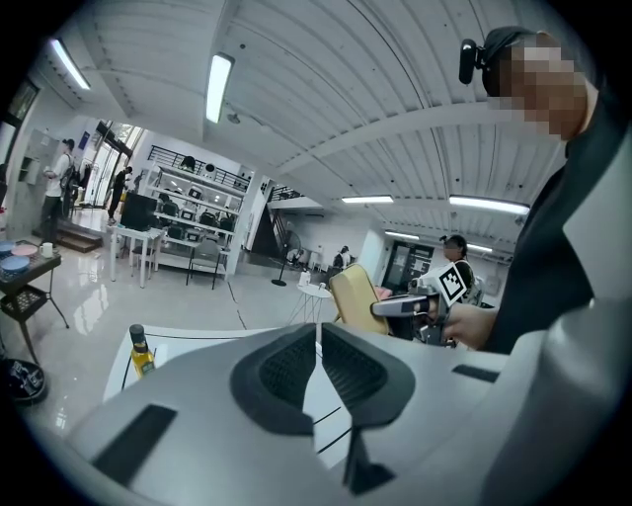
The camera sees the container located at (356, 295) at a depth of 275 mm.
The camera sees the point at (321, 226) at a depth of 5234 mm.
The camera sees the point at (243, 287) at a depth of 2841 mm.
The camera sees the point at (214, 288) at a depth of 2339 mm.
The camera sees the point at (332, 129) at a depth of 1779 mm.
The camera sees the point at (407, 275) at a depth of 4327 mm.
